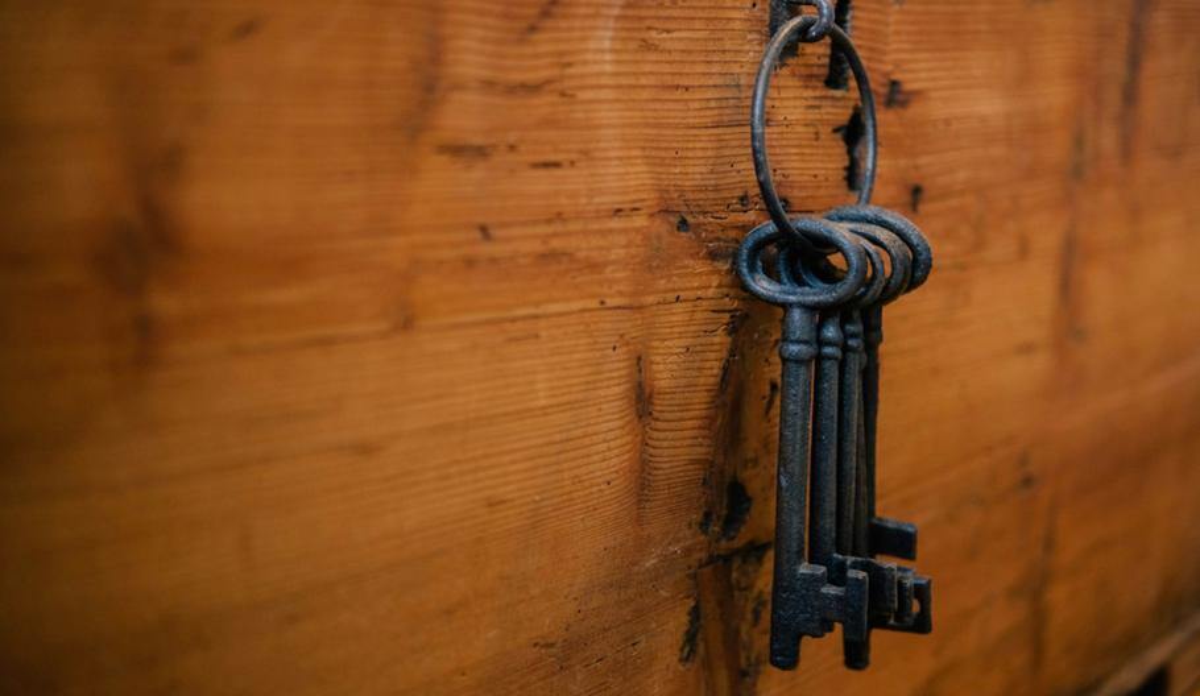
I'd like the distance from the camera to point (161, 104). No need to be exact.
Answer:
0.29 m
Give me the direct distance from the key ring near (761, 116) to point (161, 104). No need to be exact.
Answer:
0.12 m
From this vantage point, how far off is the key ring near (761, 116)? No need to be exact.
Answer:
0.35 m
